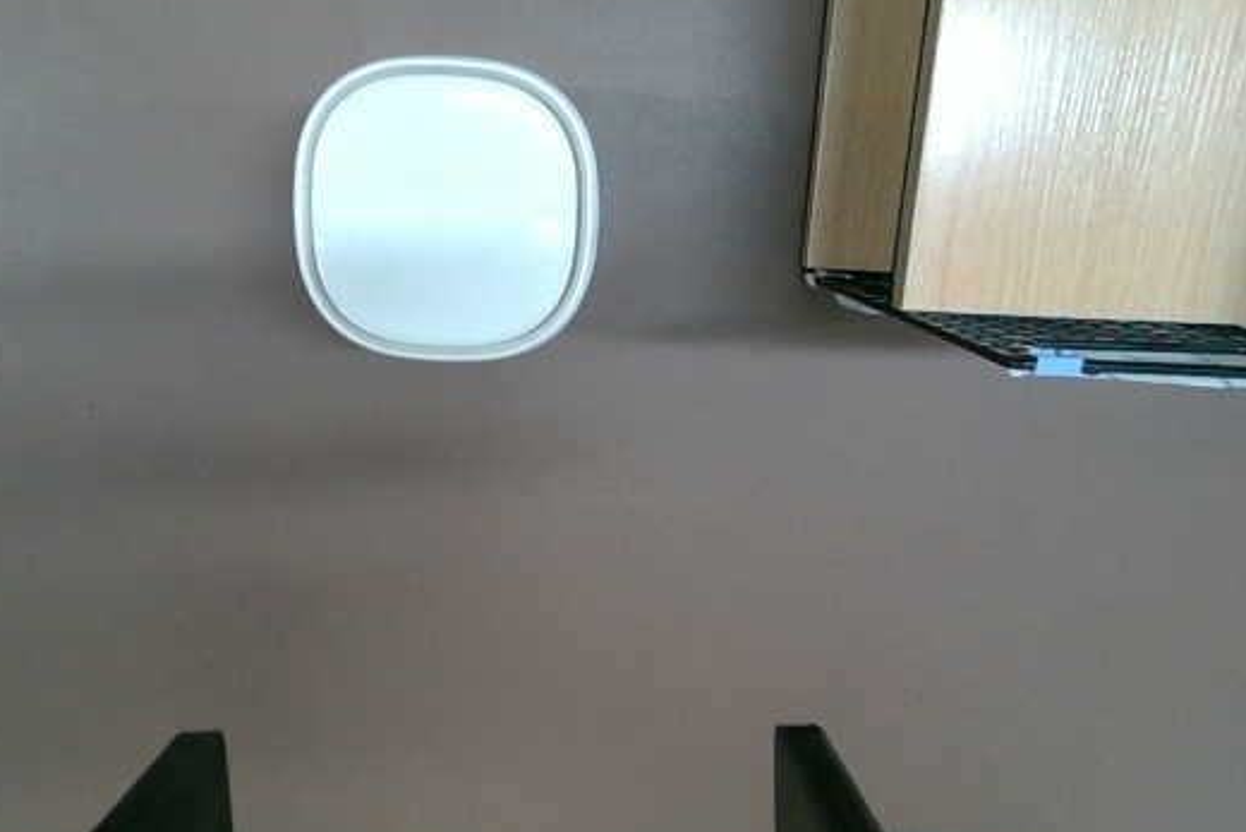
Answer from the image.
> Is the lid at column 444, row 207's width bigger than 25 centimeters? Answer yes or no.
No
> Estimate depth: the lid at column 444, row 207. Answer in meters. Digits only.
0.396
